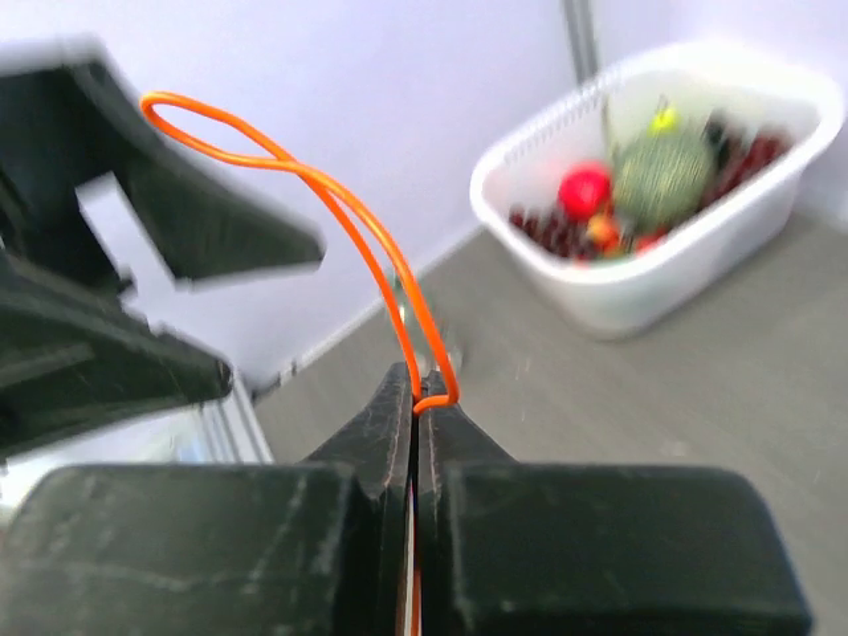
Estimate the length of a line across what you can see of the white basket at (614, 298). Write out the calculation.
Physical size ≈ 29.2 cm
Edges: (602, 75), (739, 262)
Size in the image = √((739 − 602)² + (262 − 75)²) = 232 px
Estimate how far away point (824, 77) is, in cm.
53.8
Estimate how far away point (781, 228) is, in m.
0.592
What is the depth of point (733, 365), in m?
0.532
